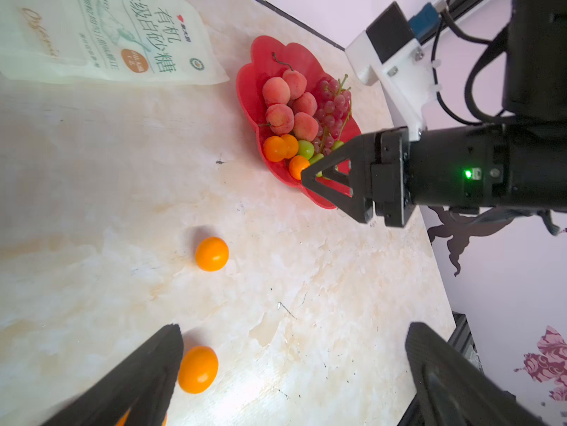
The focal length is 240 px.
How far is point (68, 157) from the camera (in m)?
0.199
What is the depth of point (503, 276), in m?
0.598
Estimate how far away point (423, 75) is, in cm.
18.1
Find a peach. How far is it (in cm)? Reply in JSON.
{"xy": [275, 87], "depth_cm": 33.9}
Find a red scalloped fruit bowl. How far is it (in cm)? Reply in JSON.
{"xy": [264, 68], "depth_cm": 34.7}
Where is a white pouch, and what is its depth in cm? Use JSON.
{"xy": [63, 40], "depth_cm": 20.3}
